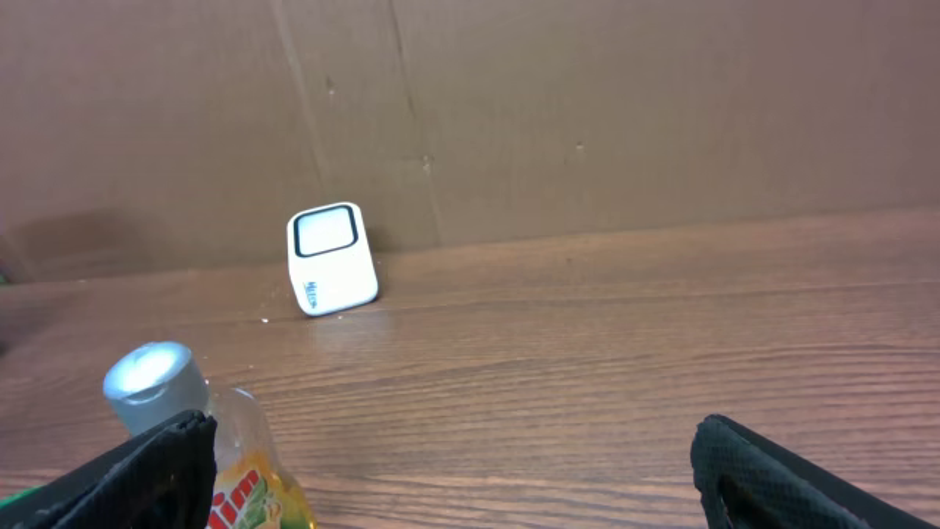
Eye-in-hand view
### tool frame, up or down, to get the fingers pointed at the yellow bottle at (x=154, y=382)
down

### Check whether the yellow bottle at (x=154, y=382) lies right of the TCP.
no

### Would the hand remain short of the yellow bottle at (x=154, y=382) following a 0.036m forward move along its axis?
yes

